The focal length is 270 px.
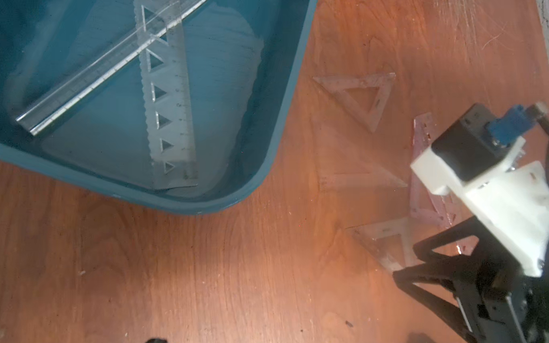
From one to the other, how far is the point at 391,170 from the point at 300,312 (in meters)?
0.170

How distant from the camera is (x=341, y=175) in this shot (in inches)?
10.32

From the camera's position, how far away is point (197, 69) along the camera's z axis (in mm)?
222

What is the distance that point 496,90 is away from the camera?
409 millimetres

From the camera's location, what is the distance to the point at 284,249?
22.6 cm

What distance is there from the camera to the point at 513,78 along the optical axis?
1.432 ft

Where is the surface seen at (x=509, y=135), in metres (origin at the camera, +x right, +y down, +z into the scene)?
(0.130, -0.018, 0.142)

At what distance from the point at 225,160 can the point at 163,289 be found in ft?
0.317

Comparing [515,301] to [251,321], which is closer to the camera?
[515,301]

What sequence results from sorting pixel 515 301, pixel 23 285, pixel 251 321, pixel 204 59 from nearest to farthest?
pixel 515 301
pixel 23 285
pixel 251 321
pixel 204 59

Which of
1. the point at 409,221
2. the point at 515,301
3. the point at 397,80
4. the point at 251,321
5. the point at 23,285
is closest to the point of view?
the point at 515,301

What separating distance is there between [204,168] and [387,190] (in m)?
0.190

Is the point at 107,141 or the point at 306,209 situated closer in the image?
the point at 107,141

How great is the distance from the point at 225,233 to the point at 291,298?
0.076 m

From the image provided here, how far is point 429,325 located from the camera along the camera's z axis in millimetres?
269

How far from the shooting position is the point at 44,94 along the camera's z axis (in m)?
0.179

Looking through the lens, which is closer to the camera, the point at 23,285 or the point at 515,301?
the point at 515,301

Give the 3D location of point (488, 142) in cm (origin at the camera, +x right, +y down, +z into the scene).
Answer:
(11.8, -1.5, 14.2)

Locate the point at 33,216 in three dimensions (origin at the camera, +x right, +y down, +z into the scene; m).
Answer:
(-0.144, 0.026, 0.169)

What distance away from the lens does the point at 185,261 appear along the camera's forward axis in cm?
19.6

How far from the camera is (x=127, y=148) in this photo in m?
0.192

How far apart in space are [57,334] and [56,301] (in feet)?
0.059

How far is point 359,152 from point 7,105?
10.52 inches
